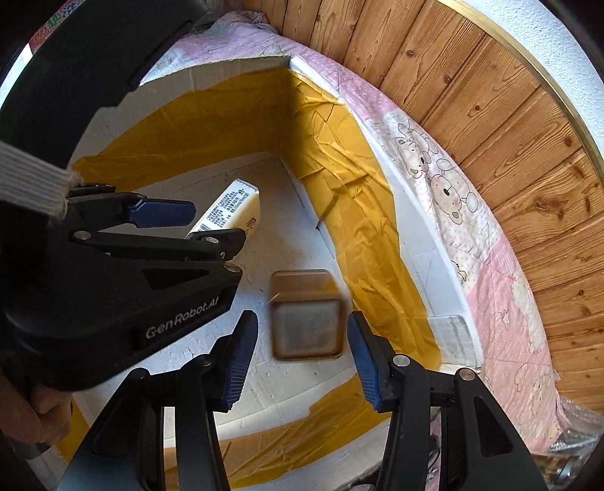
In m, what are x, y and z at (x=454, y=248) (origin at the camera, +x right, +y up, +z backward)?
(0.184, 0.009, -0.237)

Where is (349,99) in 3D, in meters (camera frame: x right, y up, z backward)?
(0.067, 0.221, -0.270)

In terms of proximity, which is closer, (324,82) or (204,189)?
(324,82)

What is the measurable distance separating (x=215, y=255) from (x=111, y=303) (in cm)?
6.1

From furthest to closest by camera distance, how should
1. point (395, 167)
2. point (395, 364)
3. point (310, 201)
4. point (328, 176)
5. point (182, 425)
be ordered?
point (310, 201) > point (328, 176) > point (395, 167) > point (395, 364) > point (182, 425)

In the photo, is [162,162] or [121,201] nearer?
[121,201]

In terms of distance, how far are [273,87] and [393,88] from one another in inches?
10.42

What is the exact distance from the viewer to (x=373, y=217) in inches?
4.97

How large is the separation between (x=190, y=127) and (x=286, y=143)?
0.09m

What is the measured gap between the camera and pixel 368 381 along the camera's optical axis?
0.238ft

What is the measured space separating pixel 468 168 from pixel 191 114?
366 mm

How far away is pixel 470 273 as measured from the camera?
232 millimetres

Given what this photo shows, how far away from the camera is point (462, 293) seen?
0.277ft

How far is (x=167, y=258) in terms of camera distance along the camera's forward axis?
79mm

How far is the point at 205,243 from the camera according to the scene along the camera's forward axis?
0.10 m

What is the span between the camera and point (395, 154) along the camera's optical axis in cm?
26.1

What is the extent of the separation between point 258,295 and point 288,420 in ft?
0.36

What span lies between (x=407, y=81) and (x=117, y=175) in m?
0.39

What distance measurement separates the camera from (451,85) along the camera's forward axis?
20.4 cm

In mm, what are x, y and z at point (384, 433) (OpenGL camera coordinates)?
(38, -82, -79)

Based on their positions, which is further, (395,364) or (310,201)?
(310,201)

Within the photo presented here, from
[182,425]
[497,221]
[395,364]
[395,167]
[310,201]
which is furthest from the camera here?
[497,221]

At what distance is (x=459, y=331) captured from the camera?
0.09 m
